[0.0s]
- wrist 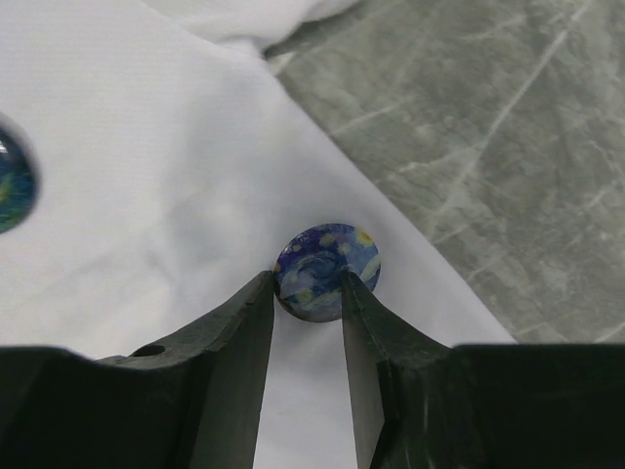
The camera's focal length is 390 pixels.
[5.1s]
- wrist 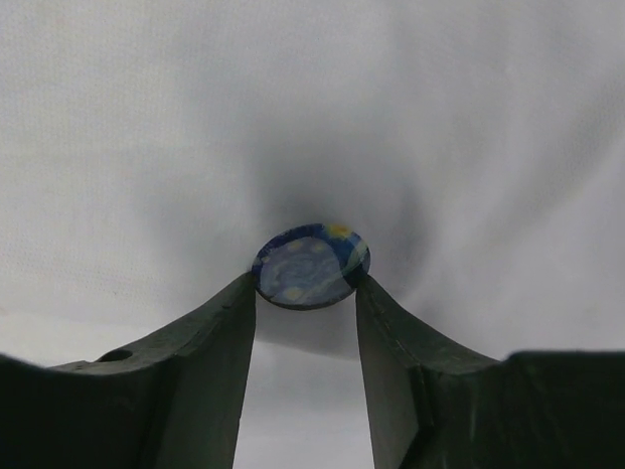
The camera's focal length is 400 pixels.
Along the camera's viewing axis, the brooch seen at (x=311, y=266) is 14 centimetres out.
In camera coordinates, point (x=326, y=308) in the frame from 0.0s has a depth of 15 centimetres.
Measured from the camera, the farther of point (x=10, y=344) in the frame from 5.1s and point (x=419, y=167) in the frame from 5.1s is point (x=10, y=344) in the frame from 5.1s.
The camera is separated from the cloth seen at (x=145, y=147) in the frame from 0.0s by 13 centimetres.
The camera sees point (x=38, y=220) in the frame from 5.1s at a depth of 13 centimetres.
